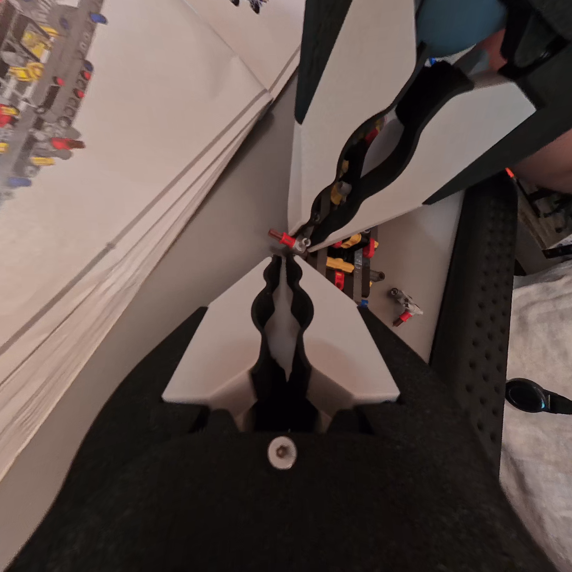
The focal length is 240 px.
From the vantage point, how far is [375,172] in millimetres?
109

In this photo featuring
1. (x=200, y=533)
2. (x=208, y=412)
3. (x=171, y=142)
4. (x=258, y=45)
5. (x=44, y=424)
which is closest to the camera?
(x=200, y=533)

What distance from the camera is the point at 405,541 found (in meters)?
0.039

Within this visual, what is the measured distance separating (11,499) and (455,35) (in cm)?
21.4

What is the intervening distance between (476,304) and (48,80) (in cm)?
34.0

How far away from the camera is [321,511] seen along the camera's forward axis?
4.2 cm

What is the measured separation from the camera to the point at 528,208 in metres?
2.657

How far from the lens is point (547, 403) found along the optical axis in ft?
0.740

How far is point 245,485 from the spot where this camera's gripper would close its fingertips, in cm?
12.0

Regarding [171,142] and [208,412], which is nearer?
[208,412]

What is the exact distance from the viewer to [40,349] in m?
0.097

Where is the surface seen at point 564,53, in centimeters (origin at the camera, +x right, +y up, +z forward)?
(7.5, 6.2, 6.4)

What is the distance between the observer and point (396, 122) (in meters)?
0.122

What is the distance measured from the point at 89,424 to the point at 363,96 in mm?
163

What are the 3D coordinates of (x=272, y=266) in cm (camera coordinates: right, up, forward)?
(-0.7, 1.0, 12.4)

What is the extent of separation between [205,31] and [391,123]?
0.401 feet

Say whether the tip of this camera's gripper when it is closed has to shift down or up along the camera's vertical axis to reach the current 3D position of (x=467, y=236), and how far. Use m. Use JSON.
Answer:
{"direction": "up", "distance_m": 0.043}

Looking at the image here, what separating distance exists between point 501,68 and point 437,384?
102mm

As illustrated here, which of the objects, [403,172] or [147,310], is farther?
[147,310]

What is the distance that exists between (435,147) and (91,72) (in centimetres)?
15.9

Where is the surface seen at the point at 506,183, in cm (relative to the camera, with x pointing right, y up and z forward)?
(31.1, 14.4, 33.9)

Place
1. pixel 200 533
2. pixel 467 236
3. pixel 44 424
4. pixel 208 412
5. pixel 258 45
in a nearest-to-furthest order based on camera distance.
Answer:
1. pixel 200 533
2. pixel 208 412
3. pixel 44 424
4. pixel 258 45
5. pixel 467 236

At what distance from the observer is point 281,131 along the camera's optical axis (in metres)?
0.180

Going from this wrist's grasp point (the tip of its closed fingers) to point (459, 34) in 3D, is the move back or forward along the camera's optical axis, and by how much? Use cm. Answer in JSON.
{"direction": "back", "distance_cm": 8.1}

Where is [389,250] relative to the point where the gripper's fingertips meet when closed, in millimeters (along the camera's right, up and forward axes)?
(94, 18, 66)

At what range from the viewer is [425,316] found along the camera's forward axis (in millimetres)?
228
